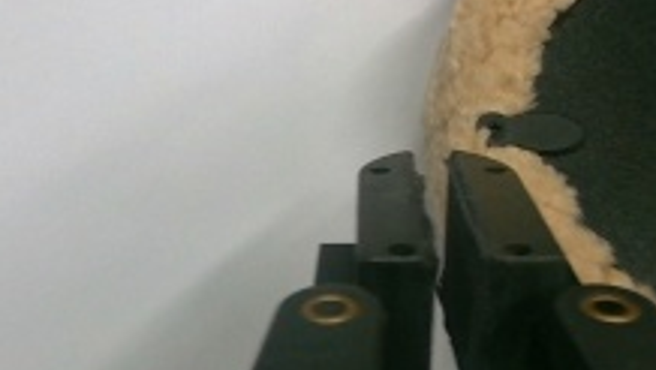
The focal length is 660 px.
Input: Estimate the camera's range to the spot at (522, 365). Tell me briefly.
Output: 3.1 in from the camera.
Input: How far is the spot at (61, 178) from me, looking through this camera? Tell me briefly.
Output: The spot at (61, 178) sits about 5.9 in away.
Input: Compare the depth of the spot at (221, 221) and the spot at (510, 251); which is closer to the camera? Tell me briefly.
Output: I'd say the spot at (510, 251).
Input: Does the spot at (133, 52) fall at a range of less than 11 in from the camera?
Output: Yes
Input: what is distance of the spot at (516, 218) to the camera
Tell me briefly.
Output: About 3.4 in from the camera.
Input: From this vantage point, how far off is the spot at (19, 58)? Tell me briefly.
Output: Depth: 6.4 in.
